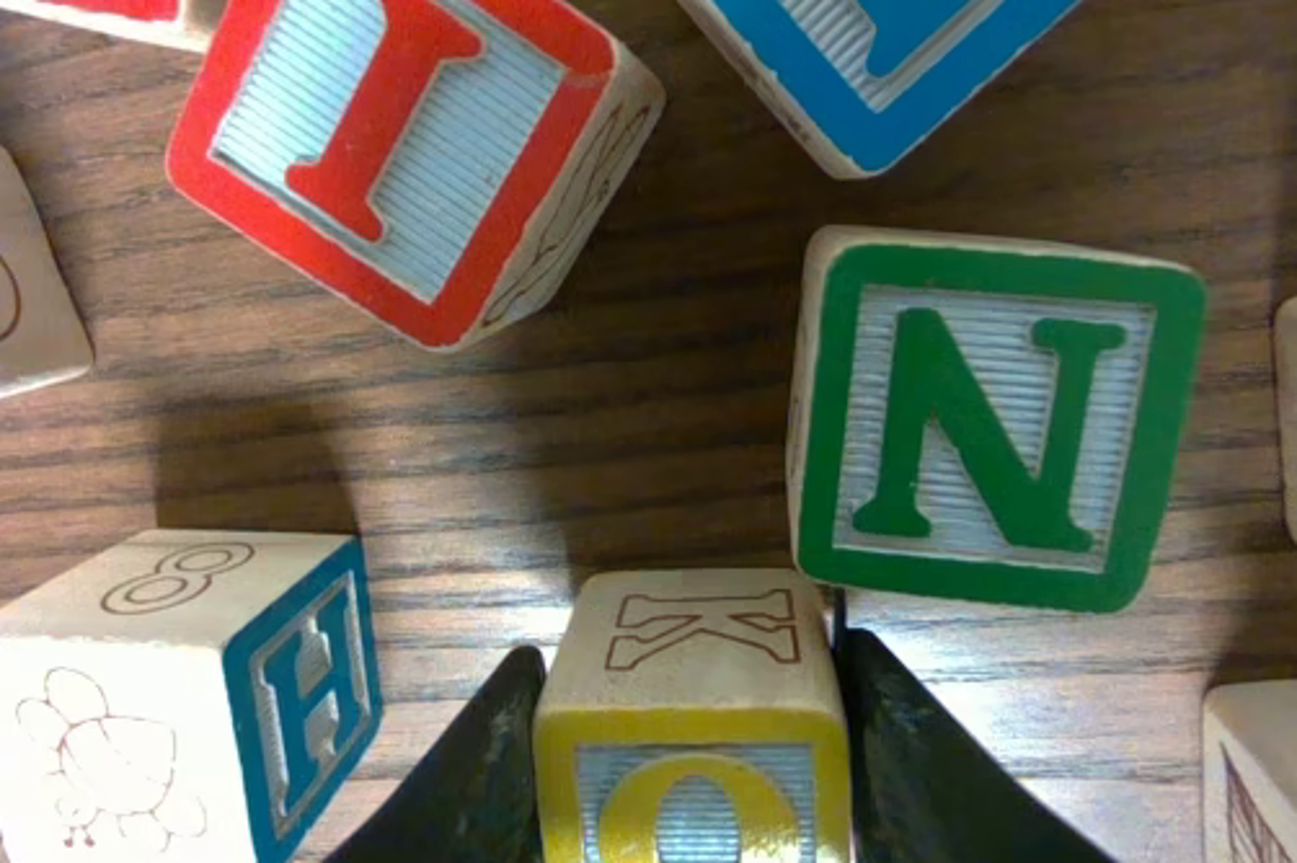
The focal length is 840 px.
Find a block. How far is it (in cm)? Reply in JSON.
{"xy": [996, 378], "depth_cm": 6.7}
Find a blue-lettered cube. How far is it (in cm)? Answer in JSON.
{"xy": [174, 698], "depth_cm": 8.4}
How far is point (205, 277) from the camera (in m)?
0.105
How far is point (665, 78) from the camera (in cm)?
9.3
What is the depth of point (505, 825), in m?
0.073
